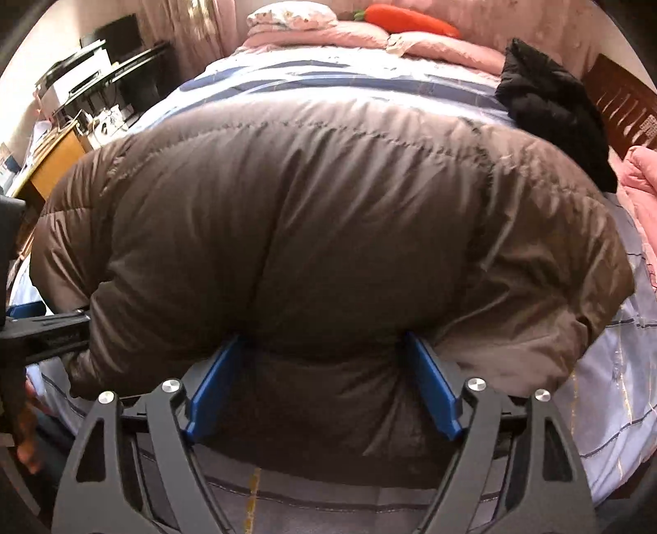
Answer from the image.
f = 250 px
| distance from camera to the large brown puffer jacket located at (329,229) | 3.6 in. |
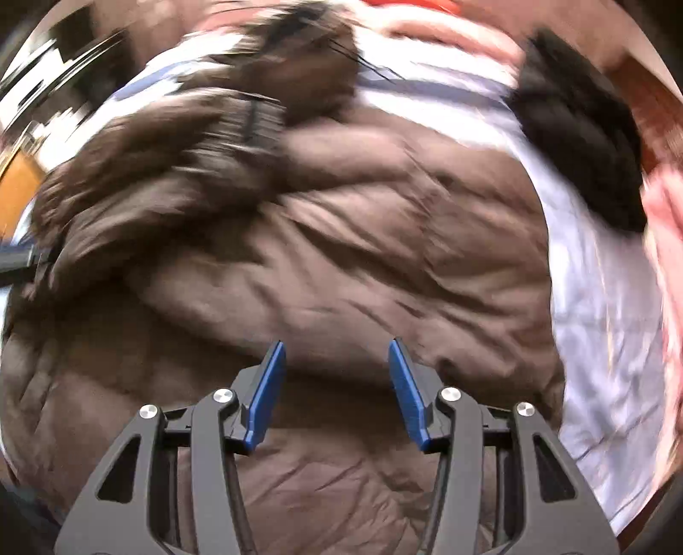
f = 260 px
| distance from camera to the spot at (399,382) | 3.5 in. |
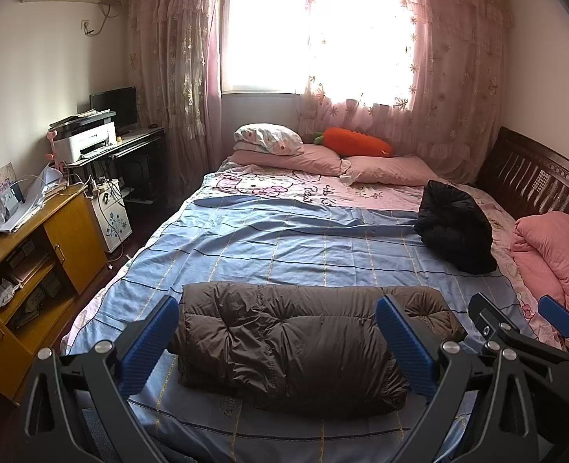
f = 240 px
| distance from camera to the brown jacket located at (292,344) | 14.7 in. |
